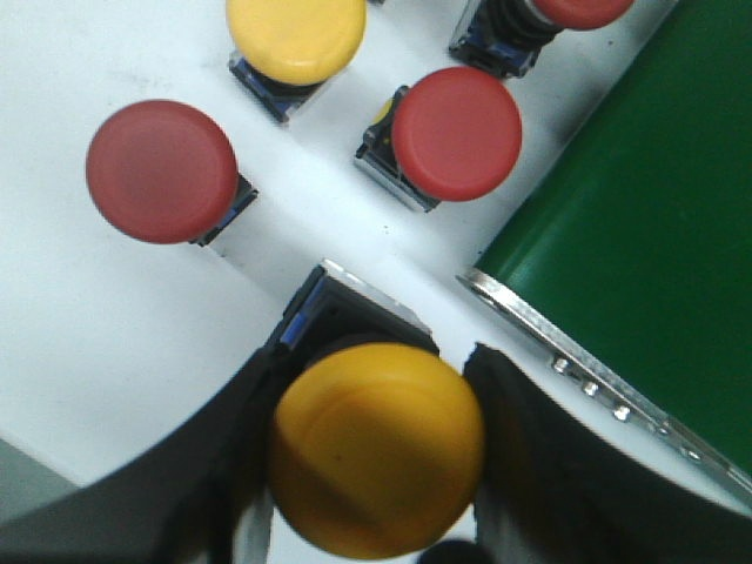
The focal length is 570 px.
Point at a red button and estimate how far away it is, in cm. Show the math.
Pixel: (160, 161)
Edge pixels: (161, 100), (161, 242)
Span in the image = 242 - 100 = 142 px
Real span ≈ 3.7 cm
Distance = focal length * real span / span in the image = 570 * 3.7 / 142 = 14.9 cm
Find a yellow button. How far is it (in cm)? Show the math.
Pixel: (299, 41)
Edge pixels: (235, 42), (360, 42)
Span in the image = 360 - 235 = 125 px
Real span ≈ 3.4 cm
Distance = focal length * real span / span in the image = 570 * 3.4 / 125 = 15.5 cm
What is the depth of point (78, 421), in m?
0.224
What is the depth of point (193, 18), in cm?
22.2
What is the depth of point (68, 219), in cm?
21.9
